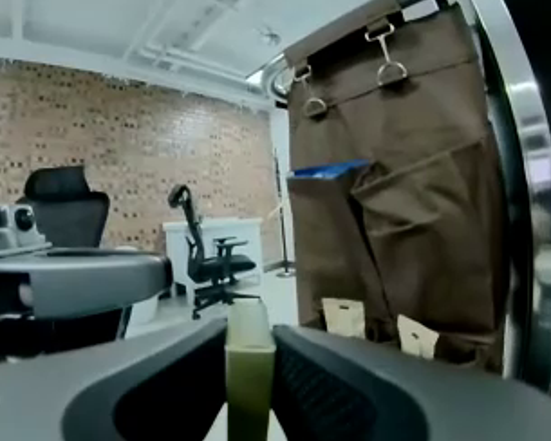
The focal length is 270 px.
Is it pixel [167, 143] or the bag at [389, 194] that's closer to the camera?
the bag at [389, 194]
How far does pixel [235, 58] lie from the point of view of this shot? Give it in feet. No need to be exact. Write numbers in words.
ten feet
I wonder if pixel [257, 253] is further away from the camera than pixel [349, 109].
yes
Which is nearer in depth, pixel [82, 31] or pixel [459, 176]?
pixel [459, 176]
